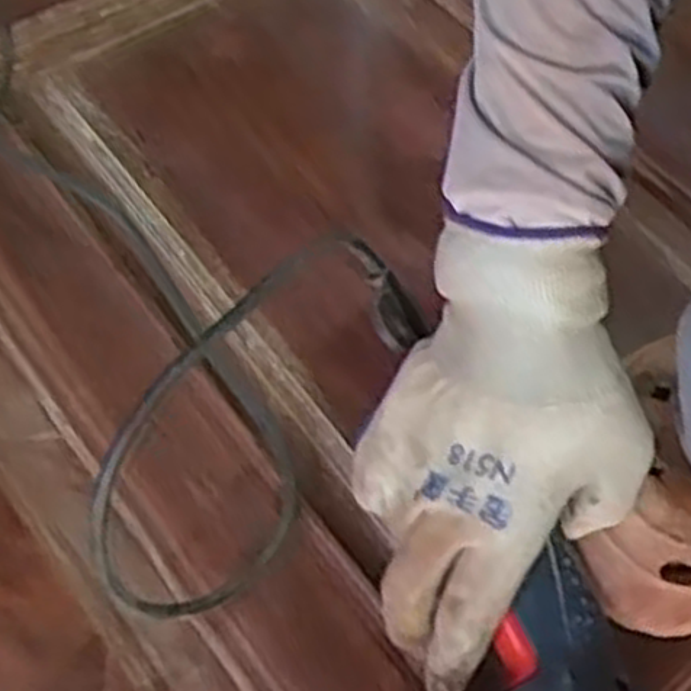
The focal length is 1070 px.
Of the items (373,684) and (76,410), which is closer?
(373,684)

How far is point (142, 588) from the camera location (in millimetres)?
527

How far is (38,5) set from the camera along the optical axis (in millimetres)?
663

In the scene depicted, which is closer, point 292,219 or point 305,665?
point 305,665

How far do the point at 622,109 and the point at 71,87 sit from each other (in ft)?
1.25

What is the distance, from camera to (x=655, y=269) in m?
0.58

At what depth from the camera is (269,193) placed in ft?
1.97

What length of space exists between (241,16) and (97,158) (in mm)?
135

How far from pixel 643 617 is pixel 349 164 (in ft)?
0.96

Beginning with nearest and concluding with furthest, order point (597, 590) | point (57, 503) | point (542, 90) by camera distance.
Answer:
1. point (542, 90)
2. point (597, 590)
3. point (57, 503)

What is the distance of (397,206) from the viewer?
0.60 m

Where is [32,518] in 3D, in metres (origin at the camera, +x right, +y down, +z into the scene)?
(-0.141, 0.077, 0.513)

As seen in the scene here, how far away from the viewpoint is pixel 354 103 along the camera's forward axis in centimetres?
63.3

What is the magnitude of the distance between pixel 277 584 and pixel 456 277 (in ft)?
0.58

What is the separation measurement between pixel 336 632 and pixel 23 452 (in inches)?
6.74

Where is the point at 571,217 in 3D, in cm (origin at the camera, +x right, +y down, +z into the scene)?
(7.9, -4.5, 36.8)

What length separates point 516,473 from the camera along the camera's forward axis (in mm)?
392

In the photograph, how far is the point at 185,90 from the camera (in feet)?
2.08

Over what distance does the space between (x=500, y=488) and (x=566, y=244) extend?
92 millimetres

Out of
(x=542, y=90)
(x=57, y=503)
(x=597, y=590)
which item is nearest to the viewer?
(x=542, y=90)

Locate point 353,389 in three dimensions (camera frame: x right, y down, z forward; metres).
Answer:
(0.004, 0.021, 0.551)

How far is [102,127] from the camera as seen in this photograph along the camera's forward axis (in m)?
0.62

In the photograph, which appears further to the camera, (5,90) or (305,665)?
(5,90)
